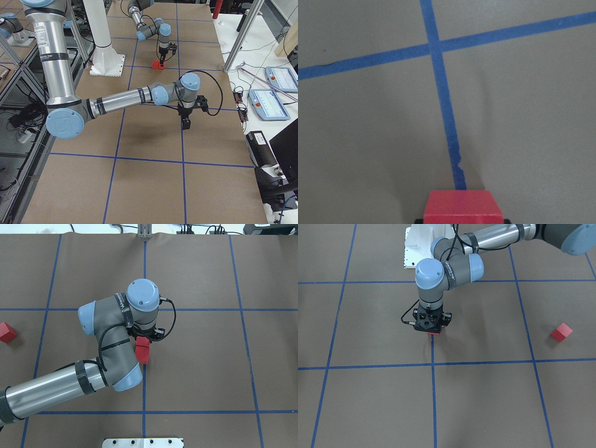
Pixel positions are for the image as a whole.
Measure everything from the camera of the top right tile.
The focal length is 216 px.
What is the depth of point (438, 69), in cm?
18.8
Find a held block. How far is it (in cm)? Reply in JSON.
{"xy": [463, 206], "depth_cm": 14.9}
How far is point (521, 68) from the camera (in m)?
0.19
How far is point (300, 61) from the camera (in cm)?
19.0
